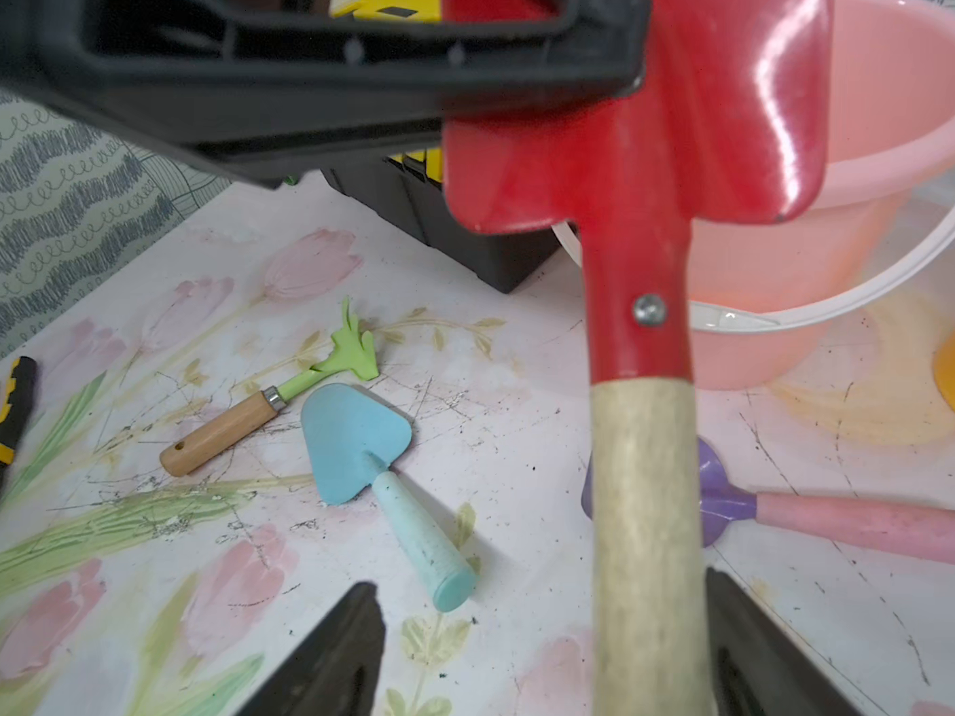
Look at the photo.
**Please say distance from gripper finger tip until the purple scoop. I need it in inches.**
The Euclidean distance from the gripper fingertips to the purple scoop is 8.4in.

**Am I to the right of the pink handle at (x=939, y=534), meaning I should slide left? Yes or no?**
no

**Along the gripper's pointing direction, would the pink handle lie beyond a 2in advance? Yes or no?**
yes

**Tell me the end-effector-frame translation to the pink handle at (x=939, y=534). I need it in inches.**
Using the gripper's own axes, the move from the fingertips to the pink handle at (x=939, y=534) is 7.9in right, 3.7in down and 4.1in forward.

